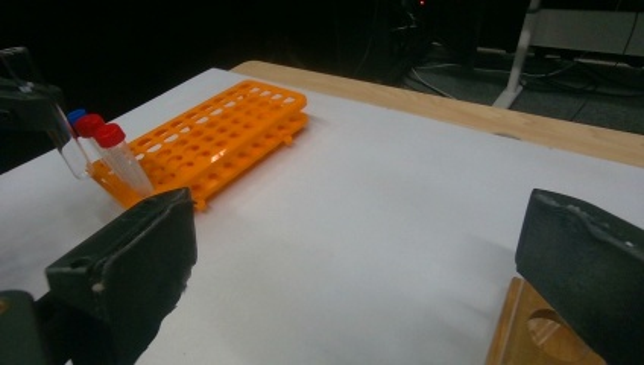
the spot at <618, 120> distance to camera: 136 cm
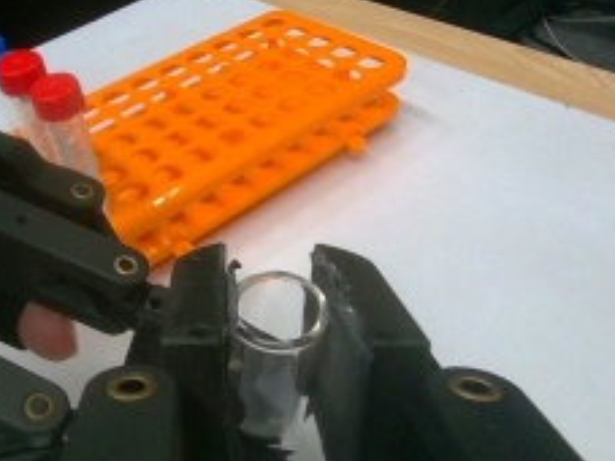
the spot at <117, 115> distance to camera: 35 cm
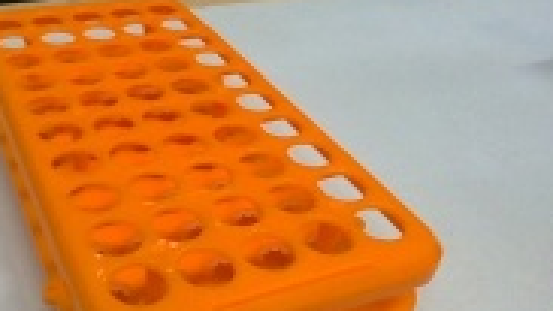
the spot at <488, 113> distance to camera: 43 cm
